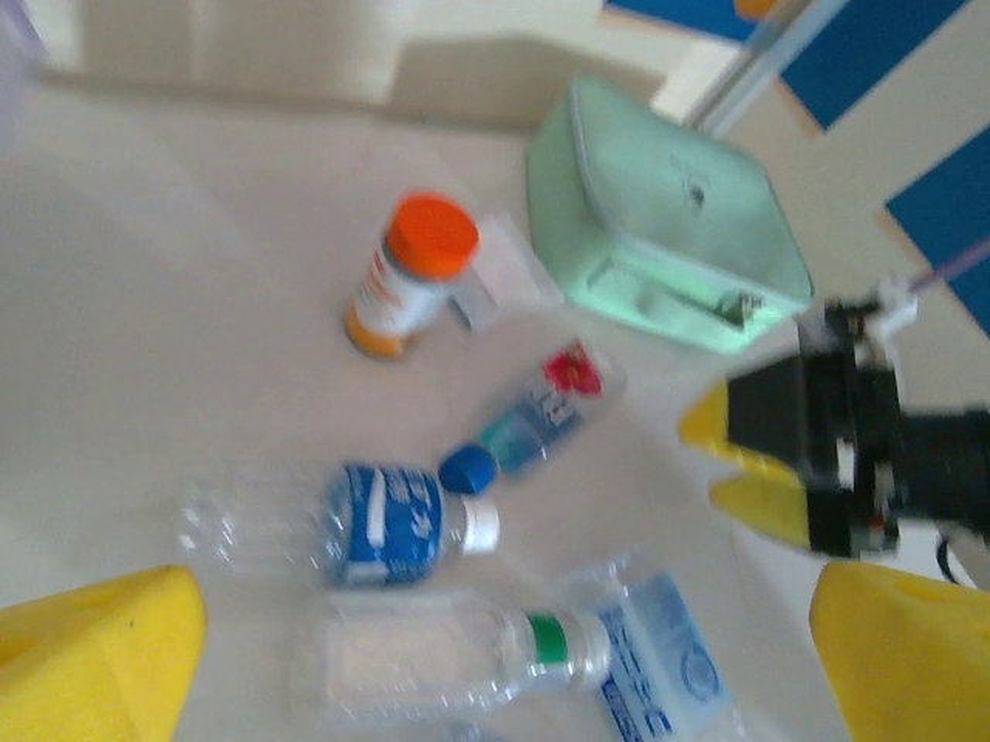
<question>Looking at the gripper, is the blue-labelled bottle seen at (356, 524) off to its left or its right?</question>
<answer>Left</answer>
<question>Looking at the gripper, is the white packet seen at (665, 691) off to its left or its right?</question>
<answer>Right</answer>
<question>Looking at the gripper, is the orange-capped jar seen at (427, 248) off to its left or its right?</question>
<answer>Left</answer>
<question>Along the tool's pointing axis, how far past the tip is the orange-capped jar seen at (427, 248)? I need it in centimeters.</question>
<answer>25.9 centimeters</answer>
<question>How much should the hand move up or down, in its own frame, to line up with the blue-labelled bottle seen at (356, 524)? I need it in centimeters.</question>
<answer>Down by 11.6 centimeters</answer>
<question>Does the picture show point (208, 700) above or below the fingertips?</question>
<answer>Below</answer>
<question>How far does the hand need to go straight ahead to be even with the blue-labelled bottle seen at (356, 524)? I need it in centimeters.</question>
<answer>15.4 centimeters</answer>
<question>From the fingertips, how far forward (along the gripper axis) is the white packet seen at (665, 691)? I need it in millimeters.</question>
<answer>148 millimeters</answer>
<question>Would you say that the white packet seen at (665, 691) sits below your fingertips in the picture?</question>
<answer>Yes</answer>
